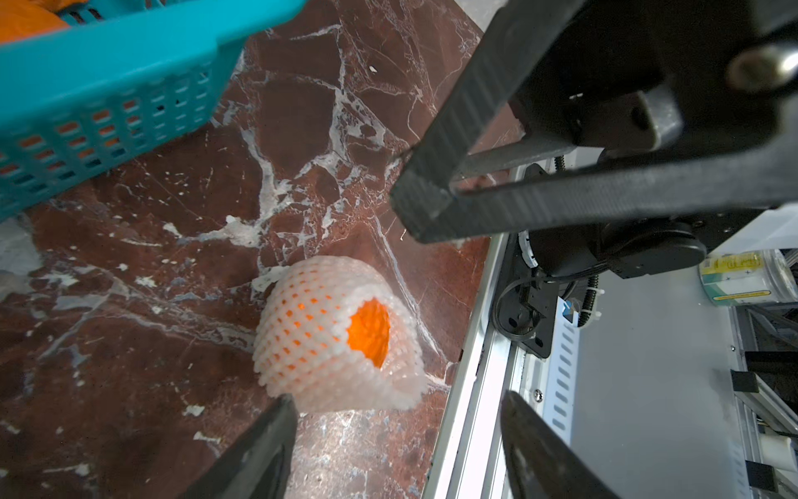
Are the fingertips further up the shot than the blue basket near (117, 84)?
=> No.
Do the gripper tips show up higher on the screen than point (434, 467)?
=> Yes.
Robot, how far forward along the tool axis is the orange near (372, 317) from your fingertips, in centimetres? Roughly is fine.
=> 3 cm.
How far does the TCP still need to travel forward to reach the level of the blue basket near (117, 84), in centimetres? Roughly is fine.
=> 2 cm.
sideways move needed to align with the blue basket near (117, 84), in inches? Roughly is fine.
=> Left by 3 in.
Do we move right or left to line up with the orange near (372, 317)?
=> Left.
